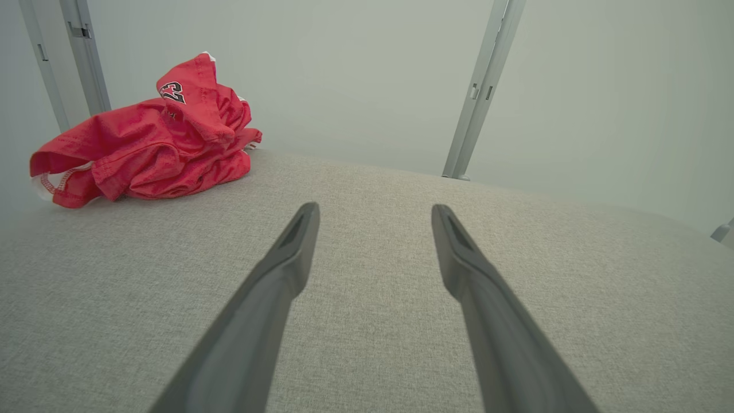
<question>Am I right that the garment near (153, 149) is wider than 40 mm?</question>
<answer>Yep.</answer>
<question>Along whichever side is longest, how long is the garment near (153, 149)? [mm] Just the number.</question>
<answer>235</answer>
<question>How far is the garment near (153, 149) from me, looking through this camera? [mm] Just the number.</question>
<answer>284</answer>
